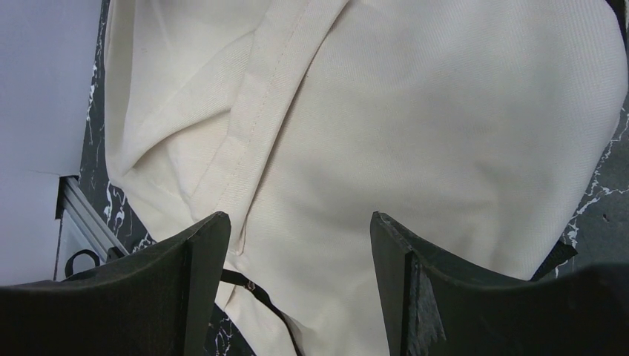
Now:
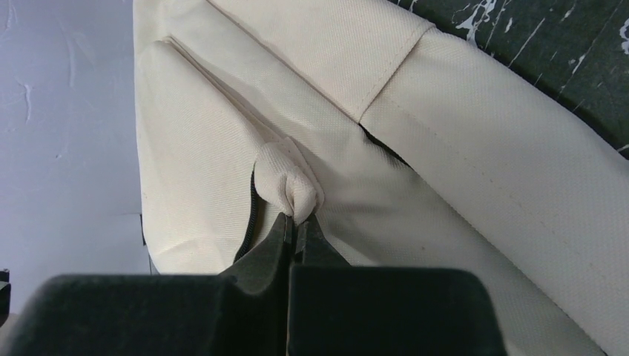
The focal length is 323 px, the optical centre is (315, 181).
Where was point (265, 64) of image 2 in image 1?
out of view
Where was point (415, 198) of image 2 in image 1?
out of view
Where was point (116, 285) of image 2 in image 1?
on the gripper
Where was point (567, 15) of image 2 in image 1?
out of view
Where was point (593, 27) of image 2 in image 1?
out of view
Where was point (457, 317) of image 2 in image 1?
on the gripper
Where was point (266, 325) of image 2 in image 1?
on the gripper
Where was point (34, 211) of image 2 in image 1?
out of view
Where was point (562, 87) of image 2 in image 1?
out of view
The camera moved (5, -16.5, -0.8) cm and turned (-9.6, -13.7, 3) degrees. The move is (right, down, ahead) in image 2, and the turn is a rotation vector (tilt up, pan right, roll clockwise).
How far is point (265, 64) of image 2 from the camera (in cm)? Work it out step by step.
In image 1: out of view, so can't triangulate
Depth by eye ≈ 21.1 cm
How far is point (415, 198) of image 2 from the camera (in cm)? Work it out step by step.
In image 1: out of view, so can't triangulate
Depth by eye ≈ 16.0 cm
